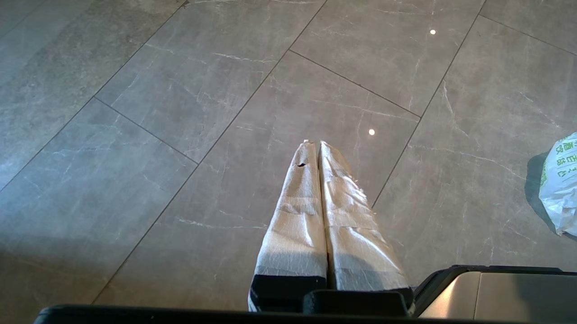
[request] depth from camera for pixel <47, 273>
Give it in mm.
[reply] 656
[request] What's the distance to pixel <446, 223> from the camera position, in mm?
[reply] 673
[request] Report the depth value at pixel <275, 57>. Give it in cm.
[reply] 83.9
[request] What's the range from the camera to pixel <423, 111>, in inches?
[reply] 30.3
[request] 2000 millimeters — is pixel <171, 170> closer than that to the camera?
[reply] yes
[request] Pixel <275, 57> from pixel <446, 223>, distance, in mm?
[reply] 625
